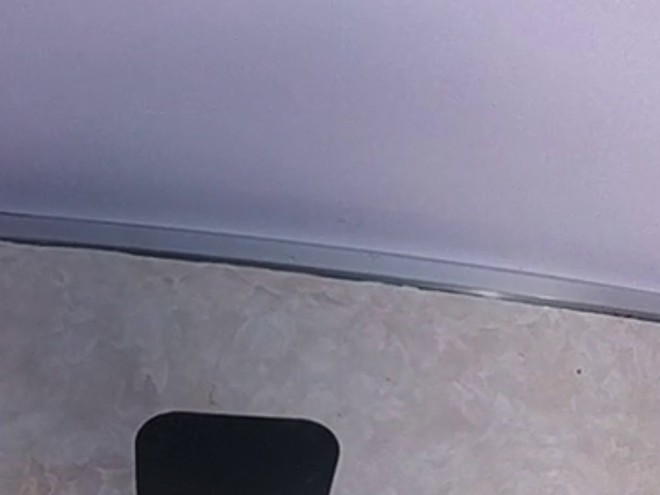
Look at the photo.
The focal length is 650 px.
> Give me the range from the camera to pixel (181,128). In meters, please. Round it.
0.37 m
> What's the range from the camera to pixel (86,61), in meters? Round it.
0.32 m
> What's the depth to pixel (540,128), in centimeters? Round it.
37 cm
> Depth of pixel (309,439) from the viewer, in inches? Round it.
8 in
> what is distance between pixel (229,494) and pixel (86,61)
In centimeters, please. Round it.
24 cm
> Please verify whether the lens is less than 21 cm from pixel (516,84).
nope
